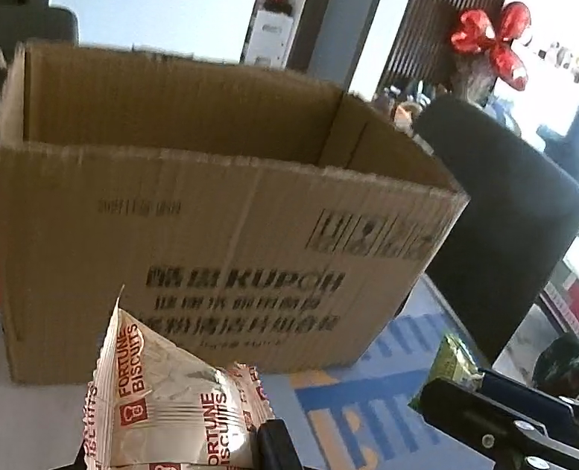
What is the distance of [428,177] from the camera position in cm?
26.7

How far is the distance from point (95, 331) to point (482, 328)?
2.157 ft

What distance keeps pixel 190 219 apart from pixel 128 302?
0.052 meters

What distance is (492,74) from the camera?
2450 mm

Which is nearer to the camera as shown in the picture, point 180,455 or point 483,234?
point 180,455

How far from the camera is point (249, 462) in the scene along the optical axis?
0.097 metres

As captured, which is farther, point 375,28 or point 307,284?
point 375,28

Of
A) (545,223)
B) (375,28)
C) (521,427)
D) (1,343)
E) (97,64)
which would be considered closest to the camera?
(521,427)

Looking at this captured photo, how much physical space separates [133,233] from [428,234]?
152mm

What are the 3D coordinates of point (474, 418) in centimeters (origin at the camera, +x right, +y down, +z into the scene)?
(6.9, 6.1, 14.5)

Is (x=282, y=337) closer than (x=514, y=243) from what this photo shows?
Yes

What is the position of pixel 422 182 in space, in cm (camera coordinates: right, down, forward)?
(8.2, -3.4, 27.1)

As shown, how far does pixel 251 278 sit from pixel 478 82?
2750 mm

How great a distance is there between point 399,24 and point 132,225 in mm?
2547

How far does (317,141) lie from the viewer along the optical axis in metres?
0.355

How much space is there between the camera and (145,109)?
0.286 m

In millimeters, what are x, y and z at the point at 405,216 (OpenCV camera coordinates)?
(58, -10, 224)

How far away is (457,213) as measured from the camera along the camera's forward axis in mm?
239

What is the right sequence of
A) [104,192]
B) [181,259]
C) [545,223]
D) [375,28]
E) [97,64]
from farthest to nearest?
[375,28] → [545,223] → [97,64] → [181,259] → [104,192]

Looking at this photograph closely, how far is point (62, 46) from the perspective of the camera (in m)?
0.239

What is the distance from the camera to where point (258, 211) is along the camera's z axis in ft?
0.622

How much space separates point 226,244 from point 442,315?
0.286 m

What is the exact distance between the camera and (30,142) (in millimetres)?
265
